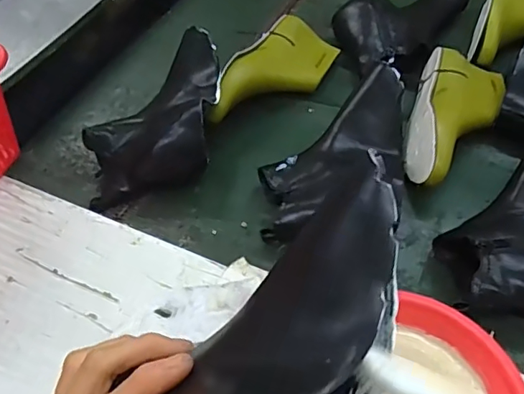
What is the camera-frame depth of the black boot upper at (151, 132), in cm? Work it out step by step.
Edges: (89, 203), (217, 79)
True size parallel to the image plane ≈ 23.2 cm
Apparent size = √((217 − 89)² + (203 − 79)²) = 178 px
Focal length ≈ 520 px
Depth = focal length × true size ÷ apparent size = 520 × 23.2 ÷ 178 = 67.8 cm
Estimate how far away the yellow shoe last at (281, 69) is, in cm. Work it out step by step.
Edges: (211, 122), (317, 35)
True size parallel to the image plane ≈ 19.3 cm
Apparent size = √((317 − 211)² + (122 − 35)²) = 137 px
Depth = focal length × true size ÷ apparent size = 520 × 19.3 ÷ 137 = 73.3 cm
